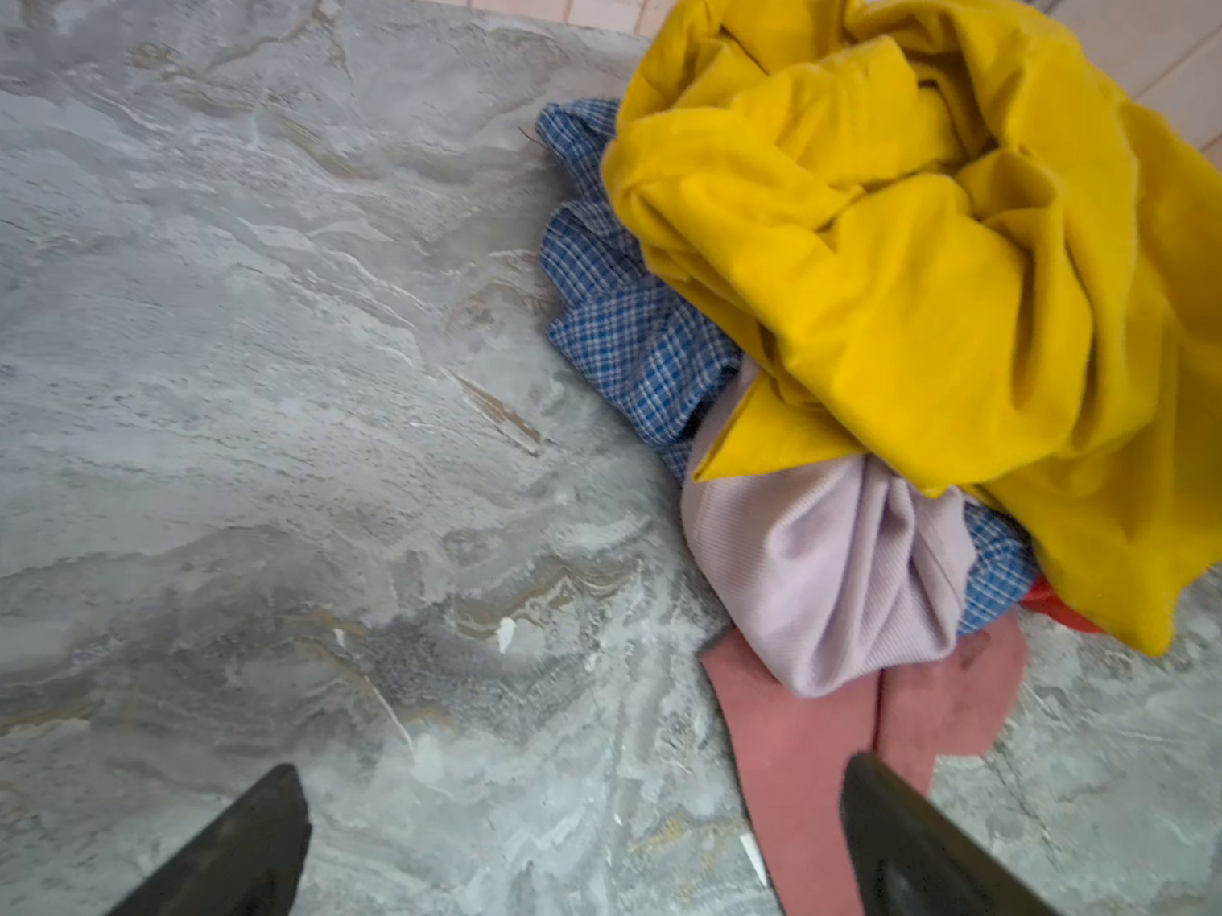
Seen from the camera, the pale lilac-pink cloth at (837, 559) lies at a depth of 20.8 cm.
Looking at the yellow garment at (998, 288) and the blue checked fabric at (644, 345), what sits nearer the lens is the yellow garment.
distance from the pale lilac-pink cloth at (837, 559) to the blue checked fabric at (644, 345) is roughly 11.2 cm
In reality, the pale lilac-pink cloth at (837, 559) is 10.4 cm wide.
